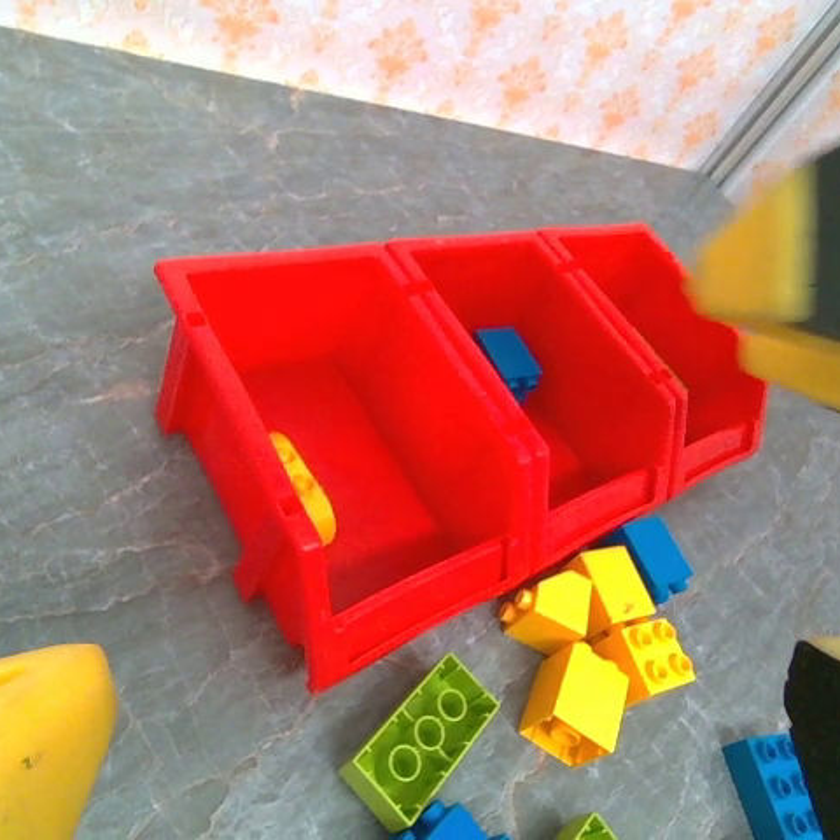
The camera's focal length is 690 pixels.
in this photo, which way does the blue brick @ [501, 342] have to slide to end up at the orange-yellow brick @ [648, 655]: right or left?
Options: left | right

right

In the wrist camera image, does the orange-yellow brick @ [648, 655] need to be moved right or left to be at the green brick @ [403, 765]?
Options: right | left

left

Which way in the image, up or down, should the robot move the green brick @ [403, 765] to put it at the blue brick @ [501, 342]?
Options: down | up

up

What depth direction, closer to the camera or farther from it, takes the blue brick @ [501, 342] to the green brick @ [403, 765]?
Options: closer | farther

closer

